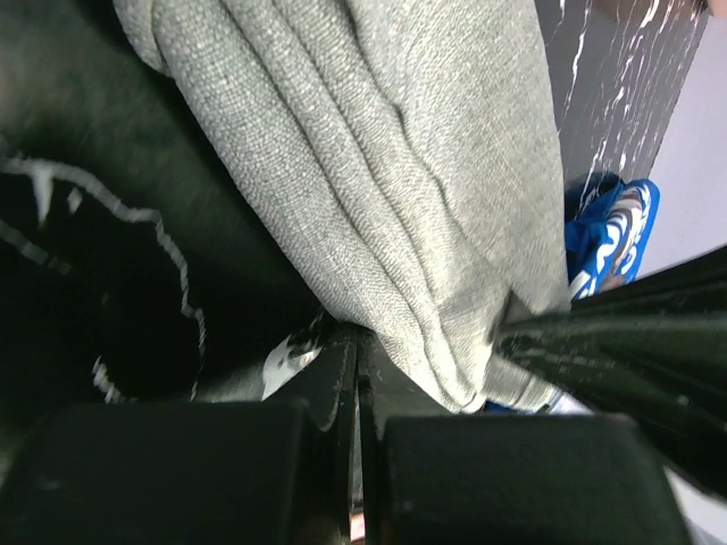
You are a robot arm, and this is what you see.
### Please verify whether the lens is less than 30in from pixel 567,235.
yes

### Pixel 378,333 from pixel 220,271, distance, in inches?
2.0in

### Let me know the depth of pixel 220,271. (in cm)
10.5cm

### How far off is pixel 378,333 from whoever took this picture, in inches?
5.2in

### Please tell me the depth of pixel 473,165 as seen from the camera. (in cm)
13.6cm

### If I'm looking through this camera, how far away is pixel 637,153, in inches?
17.3in

